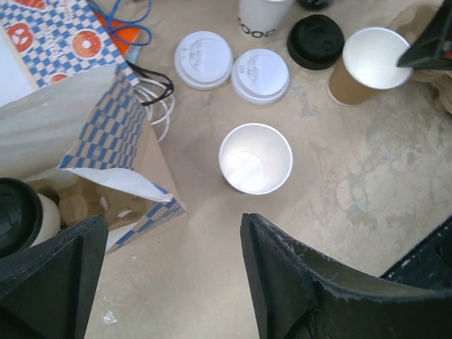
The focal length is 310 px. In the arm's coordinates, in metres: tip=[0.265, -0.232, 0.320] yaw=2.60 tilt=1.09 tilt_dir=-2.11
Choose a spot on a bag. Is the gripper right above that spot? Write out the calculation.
Bag: pixel (35, 124)
Going straight down, the gripper lands at: (185, 240)
Offset right in the picture ≈ -0.126 m
Offset up in the picture ≈ 0.090 m
Picture right, in the arm's axes = (cos(yaw), sin(yaw)) = (cos(2.60), sin(2.60)) = (-0.857, 0.516)
Picture up, in the arm's axes = (-sin(yaw), cos(yaw)) = (-0.516, -0.857)
Move = offset right × picture right + offset up × picture up = -0.126 × (-0.857, 0.516) + 0.090 × (-0.516, -0.857) = (0.062, -0.142) m
New position = tip + move = (0.265, -0.232) + (0.062, -0.142) = (0.327, -0.374) m
Length of the move = √(0.062² + (-0.142)²) = 0.155 m
Lined up (within 0.02 m)? 0.155 ≥ 0.02, so no
